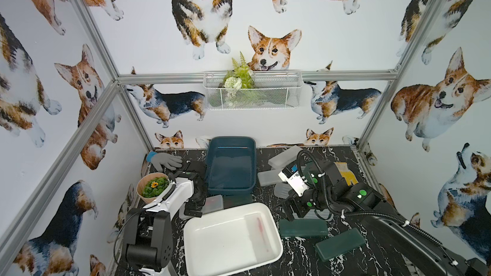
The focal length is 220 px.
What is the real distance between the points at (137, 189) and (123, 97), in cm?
41.9
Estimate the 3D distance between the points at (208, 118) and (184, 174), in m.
0.540
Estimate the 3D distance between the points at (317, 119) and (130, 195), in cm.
100.8
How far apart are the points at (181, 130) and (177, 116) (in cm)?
10.2
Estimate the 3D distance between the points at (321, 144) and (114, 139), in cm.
104.8
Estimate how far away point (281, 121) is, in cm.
116.2
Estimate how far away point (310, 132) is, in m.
1.226
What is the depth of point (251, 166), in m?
1.149
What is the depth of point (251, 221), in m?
0.939
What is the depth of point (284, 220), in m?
0.951
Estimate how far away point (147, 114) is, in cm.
110.1
